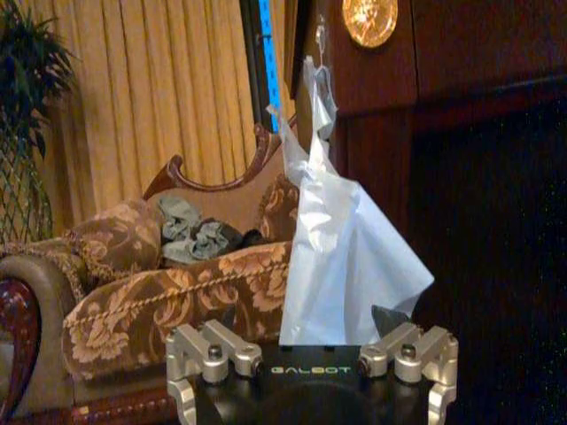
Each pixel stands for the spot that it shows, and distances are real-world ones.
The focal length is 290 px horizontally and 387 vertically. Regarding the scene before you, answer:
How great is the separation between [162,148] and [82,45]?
2.996 feet

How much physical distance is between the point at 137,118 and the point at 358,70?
2.618 m

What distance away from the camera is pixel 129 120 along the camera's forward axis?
2.423 m

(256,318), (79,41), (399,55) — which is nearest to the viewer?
(399,55)

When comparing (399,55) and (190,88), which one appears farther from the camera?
(190,88)

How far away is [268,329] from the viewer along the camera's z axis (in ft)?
3.073

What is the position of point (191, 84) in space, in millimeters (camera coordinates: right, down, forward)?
(-800, -848, 2408)

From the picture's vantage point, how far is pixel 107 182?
242.2 cm

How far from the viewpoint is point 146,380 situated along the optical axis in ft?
3.373

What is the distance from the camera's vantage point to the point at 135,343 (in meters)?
0.937

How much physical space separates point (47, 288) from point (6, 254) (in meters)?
0.154

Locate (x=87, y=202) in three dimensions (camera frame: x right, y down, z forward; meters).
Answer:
(-1.689, -0.107, 2.411)

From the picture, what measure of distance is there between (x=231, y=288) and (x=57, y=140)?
2.346 m

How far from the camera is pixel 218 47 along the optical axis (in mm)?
2387

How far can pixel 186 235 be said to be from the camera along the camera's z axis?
1585 mm

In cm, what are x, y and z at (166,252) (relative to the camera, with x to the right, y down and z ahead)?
(-60.1, 12.6, 143.6)

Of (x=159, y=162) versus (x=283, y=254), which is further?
(x=159, y=162)

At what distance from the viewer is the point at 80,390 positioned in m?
1.023

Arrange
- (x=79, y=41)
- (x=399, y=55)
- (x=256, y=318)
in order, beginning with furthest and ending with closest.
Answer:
(x=79, y=41), (x=256, y=318), (x=399, y=55)

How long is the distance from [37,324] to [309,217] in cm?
119.9

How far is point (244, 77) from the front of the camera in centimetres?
240.1

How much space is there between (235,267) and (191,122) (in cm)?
173.5

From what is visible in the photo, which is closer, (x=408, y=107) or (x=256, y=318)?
(x=408, y=107)
